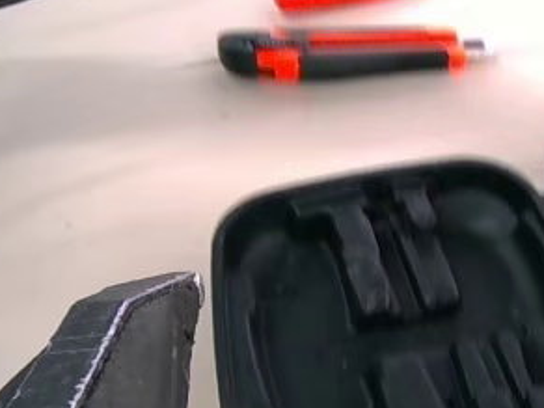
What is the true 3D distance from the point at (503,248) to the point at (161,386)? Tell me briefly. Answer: Best guess: 23.7 cm.
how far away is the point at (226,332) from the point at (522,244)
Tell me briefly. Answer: 12.6 cm or so.
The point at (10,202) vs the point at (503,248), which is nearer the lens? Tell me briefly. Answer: The closer one is the point at (503,248).
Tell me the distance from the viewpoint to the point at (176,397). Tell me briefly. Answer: Approximately 9.2 cm.
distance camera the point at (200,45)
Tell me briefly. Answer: Maybe 45.3 cm.
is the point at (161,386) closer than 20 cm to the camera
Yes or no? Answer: Yes
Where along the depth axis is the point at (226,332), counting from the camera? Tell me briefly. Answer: 26.7 cm.
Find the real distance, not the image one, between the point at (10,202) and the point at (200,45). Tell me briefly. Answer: Roughly 14.9 cm in a straight line.
